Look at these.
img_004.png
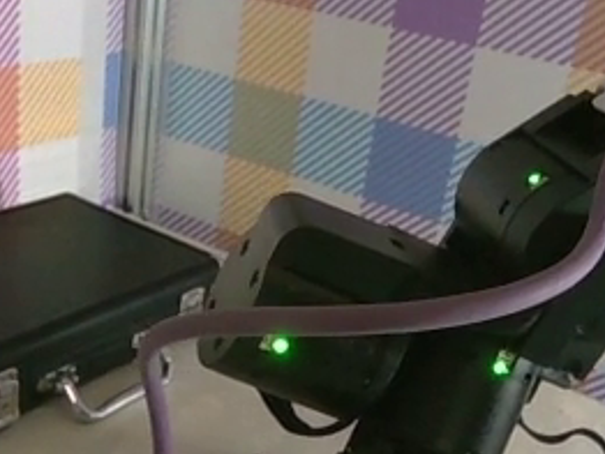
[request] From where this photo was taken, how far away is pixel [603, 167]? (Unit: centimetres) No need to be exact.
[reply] 31 cm
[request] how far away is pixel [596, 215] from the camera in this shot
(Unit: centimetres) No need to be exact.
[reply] 29 cm
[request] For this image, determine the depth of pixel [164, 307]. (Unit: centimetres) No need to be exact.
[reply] 72 cm
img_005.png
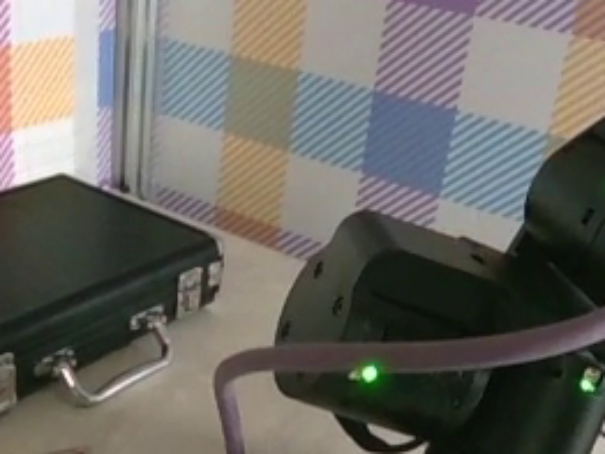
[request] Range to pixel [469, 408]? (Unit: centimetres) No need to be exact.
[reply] 32 cm
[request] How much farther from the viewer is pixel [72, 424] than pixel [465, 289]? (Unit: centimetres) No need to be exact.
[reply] 29 cm
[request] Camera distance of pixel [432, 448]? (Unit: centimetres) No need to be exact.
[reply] 34 cm
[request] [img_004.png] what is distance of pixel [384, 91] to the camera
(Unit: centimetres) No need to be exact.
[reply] 91 cm
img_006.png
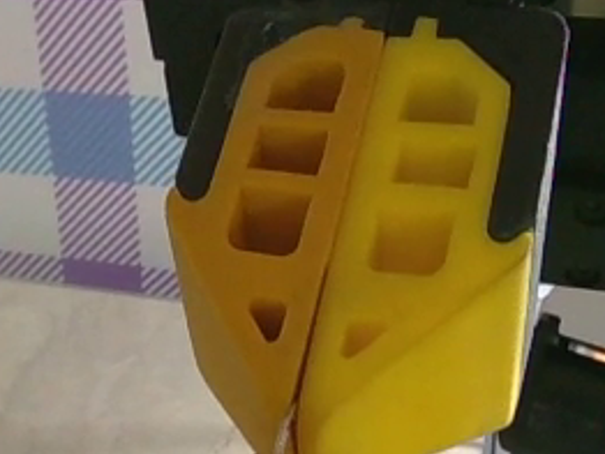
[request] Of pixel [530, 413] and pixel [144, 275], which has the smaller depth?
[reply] pixel [530, 413]
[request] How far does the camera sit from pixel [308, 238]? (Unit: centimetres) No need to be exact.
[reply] 12 cm
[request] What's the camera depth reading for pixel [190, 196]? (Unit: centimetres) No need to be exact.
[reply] 12 cm
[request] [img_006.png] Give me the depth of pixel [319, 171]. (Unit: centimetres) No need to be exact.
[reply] 12 cm
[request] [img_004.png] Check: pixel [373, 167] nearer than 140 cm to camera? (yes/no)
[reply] yes
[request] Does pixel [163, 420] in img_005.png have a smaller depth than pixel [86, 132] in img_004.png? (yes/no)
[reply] yes
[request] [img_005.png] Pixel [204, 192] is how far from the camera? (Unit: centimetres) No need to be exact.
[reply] 106 cm
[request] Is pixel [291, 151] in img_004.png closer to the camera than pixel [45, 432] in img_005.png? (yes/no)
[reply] no
